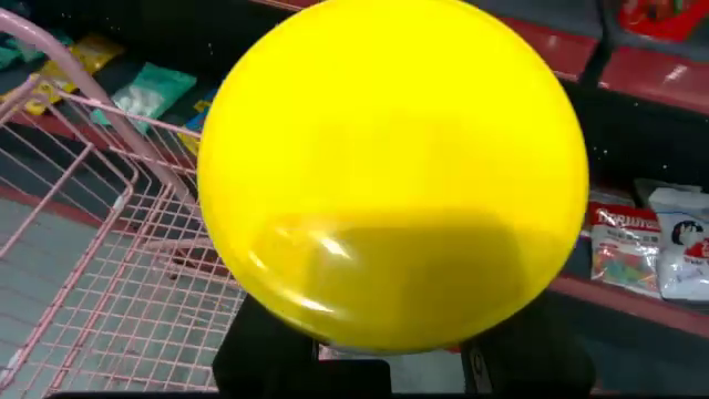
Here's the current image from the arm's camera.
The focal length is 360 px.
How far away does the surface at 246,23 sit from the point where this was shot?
Depth: 75.9 centimeters.
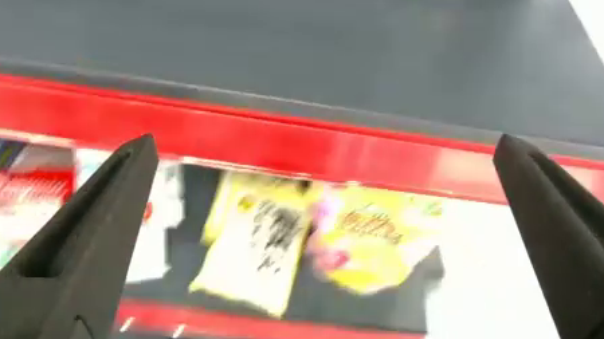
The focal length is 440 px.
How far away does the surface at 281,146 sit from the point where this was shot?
Depth: 26.5 centimeters.
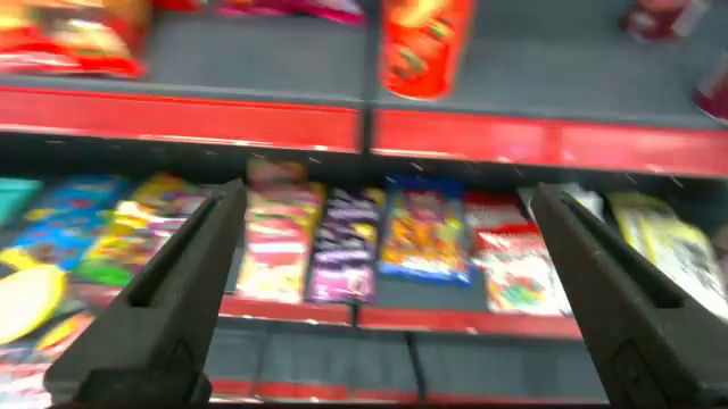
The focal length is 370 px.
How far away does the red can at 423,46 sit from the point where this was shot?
Depth: 29.3 centimeters.
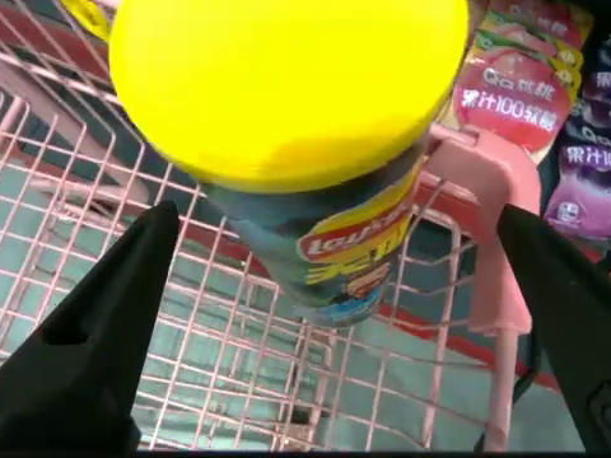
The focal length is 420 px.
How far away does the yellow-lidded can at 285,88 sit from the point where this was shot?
Depth: 7.6 centimeters.
